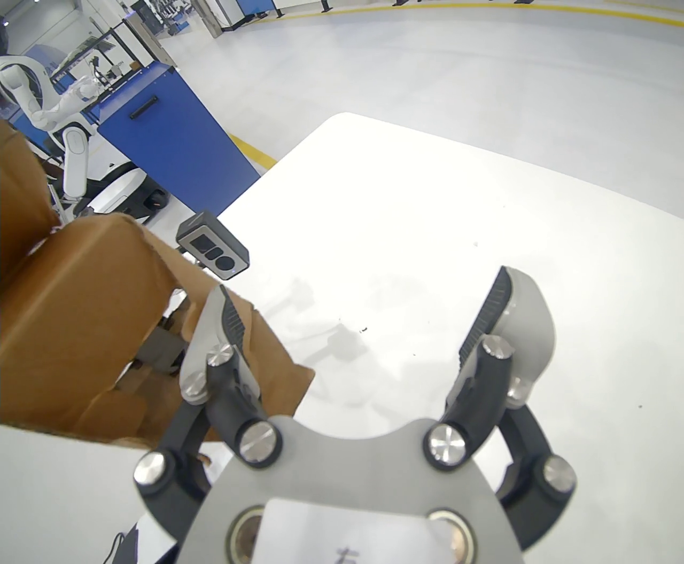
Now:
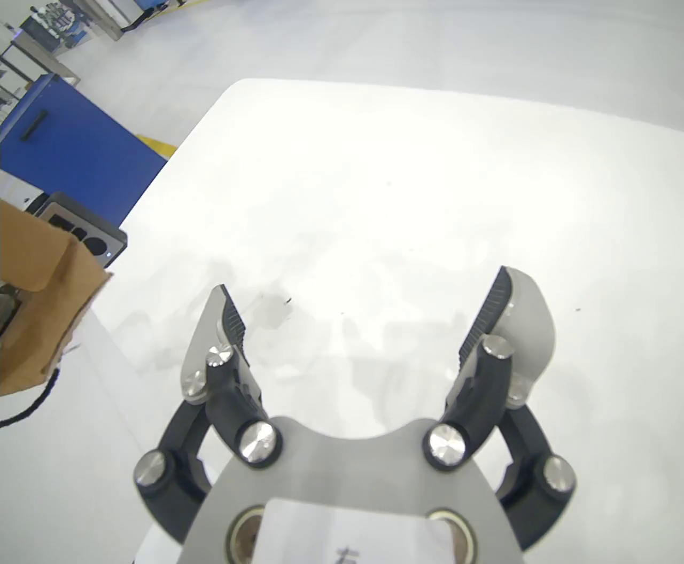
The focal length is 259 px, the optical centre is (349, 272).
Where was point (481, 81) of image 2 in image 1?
[560, 142]
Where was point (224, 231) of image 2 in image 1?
[310, 254]
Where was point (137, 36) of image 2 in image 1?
[235, 38]
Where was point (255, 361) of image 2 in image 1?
[323, 383]
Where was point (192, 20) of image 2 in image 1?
[287, 32]
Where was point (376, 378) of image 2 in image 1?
hidden
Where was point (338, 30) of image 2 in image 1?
[424, 66]
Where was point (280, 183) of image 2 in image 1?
[368, 223]
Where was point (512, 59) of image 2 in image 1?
[597, 125]
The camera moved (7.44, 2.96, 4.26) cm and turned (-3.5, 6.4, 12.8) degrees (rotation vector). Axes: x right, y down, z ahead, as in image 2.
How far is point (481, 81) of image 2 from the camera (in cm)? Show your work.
Same point in image 1: (560, 142)
Lens distortion: small
Without the rotation = (560, 142) rotated by (3.5, -6.4, -12.8) degrees = (489, 93)
Shift in y = 93 - 81 = 12 px
Pixels from centre = 93 - 272 = -179 px
Depth = (focal length * move down - pixels from centre * move ahead) / shift = (259 * 2.96 - (-179) * 4.26) / 12 = (766.64 - (-762.54)) / 12 = 1529.18 / 12 = 127.4 cm
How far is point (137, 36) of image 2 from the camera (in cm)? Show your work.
Same point in image 1: (235, 38)
Lens distortion: too large to triangulate
Depth ~ 368.0 cm
